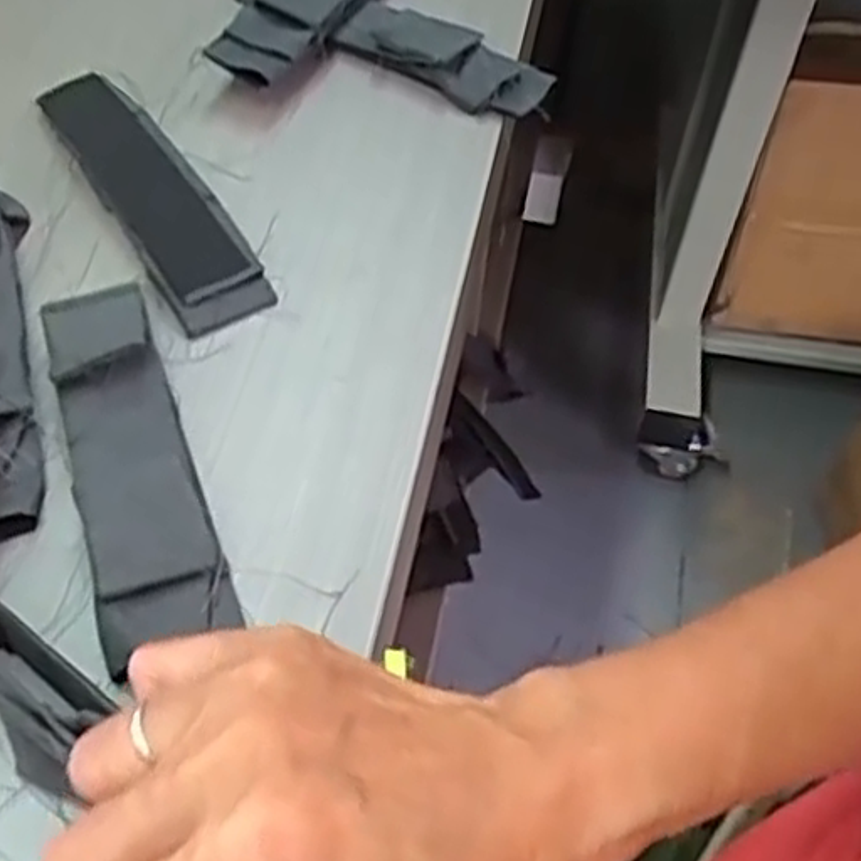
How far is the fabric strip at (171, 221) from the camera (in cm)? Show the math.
Edges: (77, 77), (236, 322)
Real size ≈ 14.9 cm
Size in the image = √((236 - 77)² + (322 - 77)²) = 292 px
Focal length ≈ 1070 px
Distance = focal length · real size / size in the image = 1070 · 14.9 / 292 = 54.6 cm
